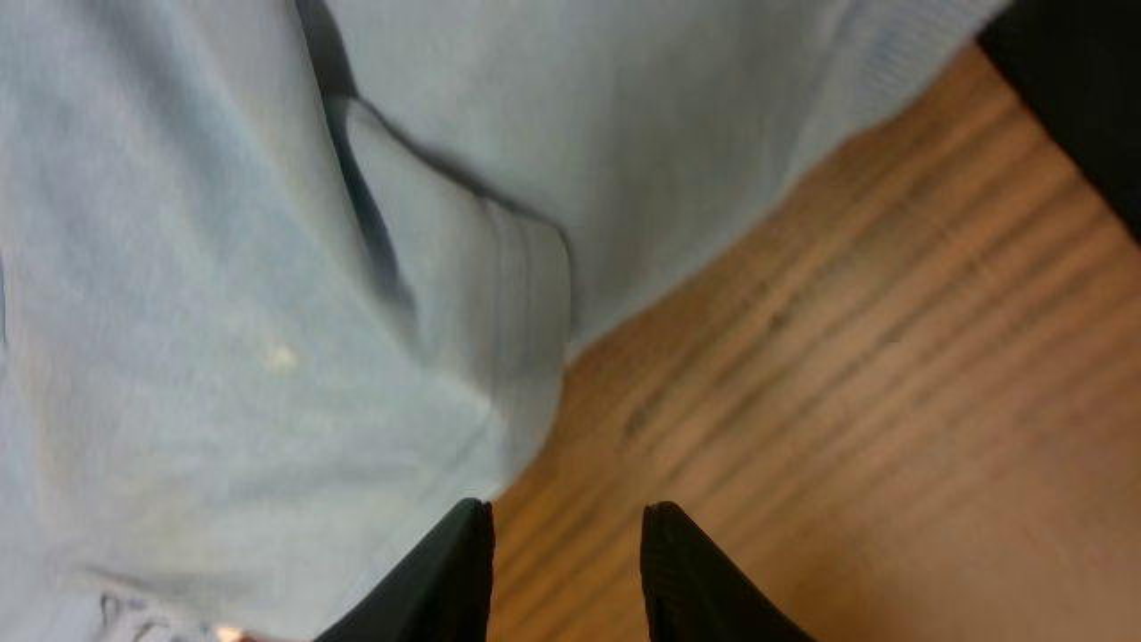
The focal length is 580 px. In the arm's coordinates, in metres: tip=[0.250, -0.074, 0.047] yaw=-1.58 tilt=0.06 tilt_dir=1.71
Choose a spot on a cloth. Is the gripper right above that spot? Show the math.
Cloth: pixel (353, 197)
Going straight down, the gripper lands at: (578, 362)
Gap right in the picture ≈ -0.051 m
Gap up in the picture ≈ 0.042 m
Picture right, in the arm's axes = (cos(yaw), sin(yaw)) = (cos(-1.58), sin(-1.58)) = (-0.009, -1.000)
Picture up, in the arm's axes = (-sin(yaw), cos(yaw)) = (1.000, -0.009)
Move = gap right · picture right + gap up · picture up = -0.051 · (-0.009, -1.000) + 0.042 · (1.000, -0.009) = (0.042, 0.051) m
New position = tip + move = (0.250, -0.074) + (0.042, 0.051) = (0.292, -0.023) m
Length of the move = √(0.042² + 0.051²) = 0.066 m
Lined up (within 0.02 m)? 0.066 ≥ 0.02, so no
